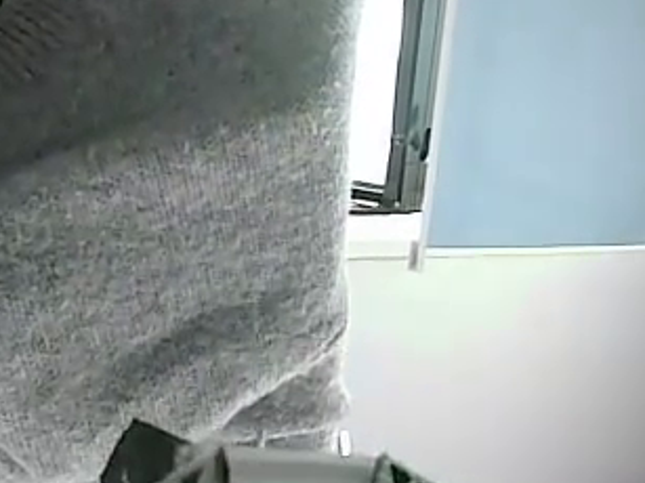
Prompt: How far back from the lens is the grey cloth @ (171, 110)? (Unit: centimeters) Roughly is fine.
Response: 35 centimeters

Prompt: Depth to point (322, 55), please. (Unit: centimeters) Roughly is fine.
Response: 37 centimeters

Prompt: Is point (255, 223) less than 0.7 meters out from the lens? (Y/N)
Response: Y

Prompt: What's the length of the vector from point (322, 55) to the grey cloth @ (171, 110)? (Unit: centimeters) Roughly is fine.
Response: 6 centimeters

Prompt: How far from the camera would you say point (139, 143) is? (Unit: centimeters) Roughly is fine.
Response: 35 centimeters

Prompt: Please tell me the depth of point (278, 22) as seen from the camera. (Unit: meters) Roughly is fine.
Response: 0.36 meters

